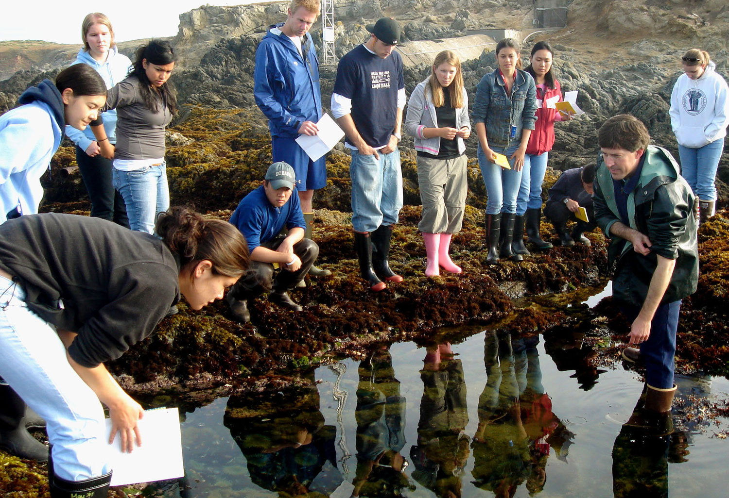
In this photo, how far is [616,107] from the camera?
1656 centimetres

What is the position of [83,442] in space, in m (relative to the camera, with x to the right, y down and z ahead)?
(-1.07, 0.74, 2.27)

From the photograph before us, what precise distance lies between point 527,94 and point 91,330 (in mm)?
4956

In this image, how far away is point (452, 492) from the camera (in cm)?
305

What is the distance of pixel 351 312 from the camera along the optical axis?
5.16m

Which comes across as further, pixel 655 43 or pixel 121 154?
pixel 655 43

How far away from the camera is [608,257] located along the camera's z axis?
3.83 metres

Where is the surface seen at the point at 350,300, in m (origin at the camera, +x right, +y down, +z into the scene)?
(-0.12, 0.46, 5.35)

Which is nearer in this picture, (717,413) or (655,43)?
(717,413)

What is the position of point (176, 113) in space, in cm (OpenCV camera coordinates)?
(-157, -113, 496)

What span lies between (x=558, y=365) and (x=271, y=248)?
8.01 feet

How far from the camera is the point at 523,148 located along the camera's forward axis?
600 cm

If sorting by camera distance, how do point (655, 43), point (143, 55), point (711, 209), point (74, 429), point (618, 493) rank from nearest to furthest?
point (74, 429) < point (618, 493) < point (143, 55) < point (711, 209) < point (655, 43)

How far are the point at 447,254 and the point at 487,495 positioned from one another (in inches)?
126

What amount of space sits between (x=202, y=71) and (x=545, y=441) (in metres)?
20.3

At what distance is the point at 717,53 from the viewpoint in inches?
950

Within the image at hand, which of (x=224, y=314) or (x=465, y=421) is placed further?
(x=224, y=314)

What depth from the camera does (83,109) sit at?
3.31 metres

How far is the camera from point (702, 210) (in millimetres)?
7699

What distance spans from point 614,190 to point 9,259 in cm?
318

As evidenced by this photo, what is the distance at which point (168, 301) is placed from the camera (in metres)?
2.27

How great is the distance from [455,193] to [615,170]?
2432mm

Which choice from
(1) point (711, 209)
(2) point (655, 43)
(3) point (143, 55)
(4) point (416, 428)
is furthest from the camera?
(2) point (655, 43)
